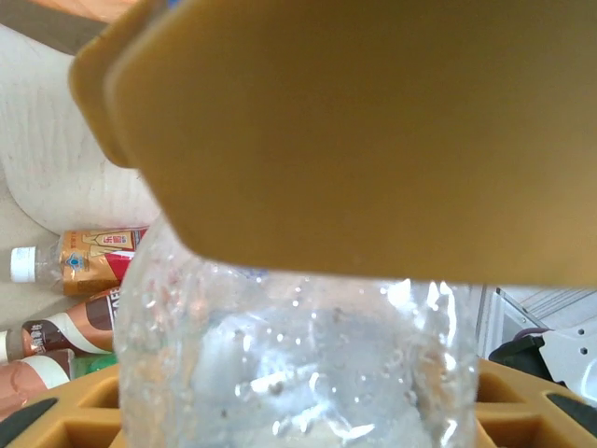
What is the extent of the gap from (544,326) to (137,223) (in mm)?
738

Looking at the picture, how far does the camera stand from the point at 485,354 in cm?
55.8

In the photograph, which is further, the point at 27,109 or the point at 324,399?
the point at 27,109

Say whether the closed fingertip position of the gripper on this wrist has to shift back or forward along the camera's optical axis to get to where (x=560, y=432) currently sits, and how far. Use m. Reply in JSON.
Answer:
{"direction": "back", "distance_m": 0.042}

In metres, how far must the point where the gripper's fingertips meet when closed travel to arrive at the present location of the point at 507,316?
0.691

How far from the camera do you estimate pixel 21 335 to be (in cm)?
27.4

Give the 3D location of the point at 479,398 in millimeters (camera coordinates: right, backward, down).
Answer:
(34, -65, 32)

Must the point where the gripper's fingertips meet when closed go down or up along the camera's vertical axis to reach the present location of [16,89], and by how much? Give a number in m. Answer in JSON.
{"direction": "up", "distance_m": 0.129}

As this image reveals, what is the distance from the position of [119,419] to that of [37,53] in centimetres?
25.5

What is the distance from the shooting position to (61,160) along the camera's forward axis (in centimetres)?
29.2

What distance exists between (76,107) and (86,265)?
136 millimetres

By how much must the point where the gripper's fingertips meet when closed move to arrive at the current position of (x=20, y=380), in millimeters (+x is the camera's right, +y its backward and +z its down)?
(-179, -140, 69)

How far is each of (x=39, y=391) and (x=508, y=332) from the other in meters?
0.670

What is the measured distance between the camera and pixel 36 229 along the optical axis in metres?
0.365

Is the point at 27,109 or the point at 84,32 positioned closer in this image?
the point at 84,32

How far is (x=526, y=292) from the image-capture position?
681 millimetres

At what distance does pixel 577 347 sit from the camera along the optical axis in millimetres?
349

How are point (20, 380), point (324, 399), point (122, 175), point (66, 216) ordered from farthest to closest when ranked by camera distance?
point (66, 216), point (122, 175), point (20, 380), point (324, 399)

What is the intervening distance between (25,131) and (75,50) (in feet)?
0.343

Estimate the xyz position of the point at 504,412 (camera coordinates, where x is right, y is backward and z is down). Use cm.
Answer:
(3.3, -5.7, 3.0)

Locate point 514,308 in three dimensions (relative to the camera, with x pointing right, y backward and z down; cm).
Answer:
(41.3, -67.7, 16.3)

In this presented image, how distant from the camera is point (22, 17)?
21.1 centimetres

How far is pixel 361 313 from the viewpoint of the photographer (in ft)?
0.208

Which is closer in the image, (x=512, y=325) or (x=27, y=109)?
(x=27, y=109)

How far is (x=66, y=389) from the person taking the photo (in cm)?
6.8

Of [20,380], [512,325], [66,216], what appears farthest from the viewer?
[512,325]
